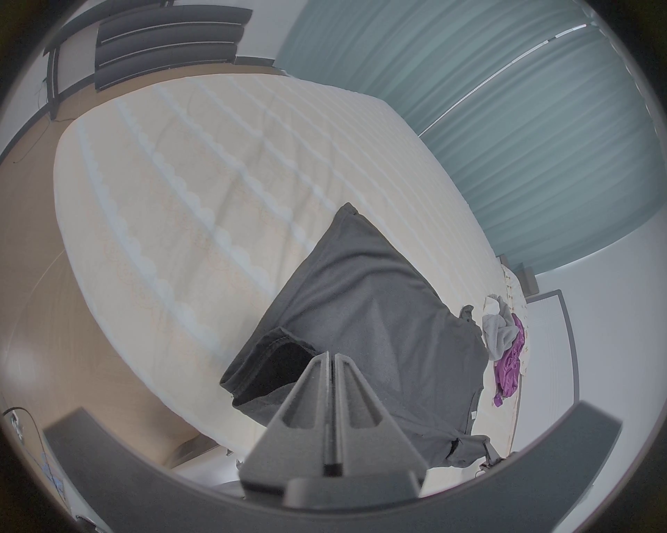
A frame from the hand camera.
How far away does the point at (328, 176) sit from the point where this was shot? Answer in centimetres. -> 28.6 cm
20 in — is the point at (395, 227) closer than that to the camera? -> Yes
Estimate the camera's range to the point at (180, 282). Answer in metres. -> 0.133 m
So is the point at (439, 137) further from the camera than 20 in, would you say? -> Yes
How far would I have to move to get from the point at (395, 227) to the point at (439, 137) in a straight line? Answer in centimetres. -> 133.4 cm
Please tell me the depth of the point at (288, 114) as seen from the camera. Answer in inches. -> 11.8 in
